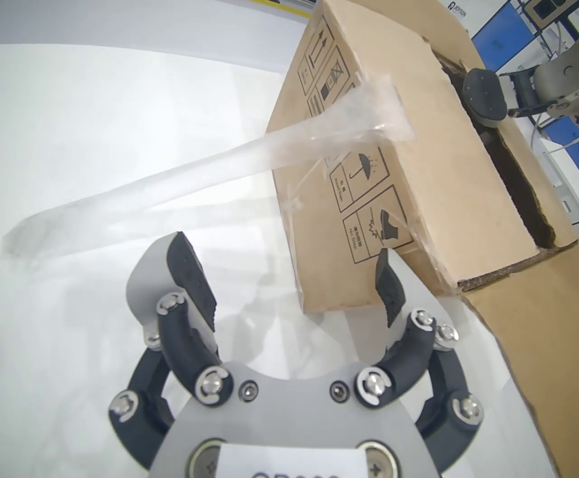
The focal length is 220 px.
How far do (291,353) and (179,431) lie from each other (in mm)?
176

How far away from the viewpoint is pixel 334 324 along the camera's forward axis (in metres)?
0.240

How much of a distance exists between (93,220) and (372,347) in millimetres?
312

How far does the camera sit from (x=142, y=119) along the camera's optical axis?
0.762 ft

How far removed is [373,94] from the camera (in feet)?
0.393

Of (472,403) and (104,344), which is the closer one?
(472,403)

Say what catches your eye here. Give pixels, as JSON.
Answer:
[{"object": "tape strip", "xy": [149, 181]}]

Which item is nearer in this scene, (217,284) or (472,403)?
(472,403)

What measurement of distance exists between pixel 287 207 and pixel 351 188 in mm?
106

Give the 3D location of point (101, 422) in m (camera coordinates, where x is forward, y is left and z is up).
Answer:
(0.142, 0.140, -0.133)

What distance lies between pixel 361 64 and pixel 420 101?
50 mm

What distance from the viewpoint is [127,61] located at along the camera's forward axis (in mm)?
248

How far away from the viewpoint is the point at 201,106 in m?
0.270

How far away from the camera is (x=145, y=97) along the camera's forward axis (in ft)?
0.796

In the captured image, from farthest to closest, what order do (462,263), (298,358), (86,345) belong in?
(298,358) → (86,345) → (462,263)

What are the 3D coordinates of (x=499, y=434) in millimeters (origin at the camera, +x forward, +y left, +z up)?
(286, -314, -301)

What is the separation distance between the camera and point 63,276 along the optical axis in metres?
0.162

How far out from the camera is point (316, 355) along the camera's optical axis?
0.221m
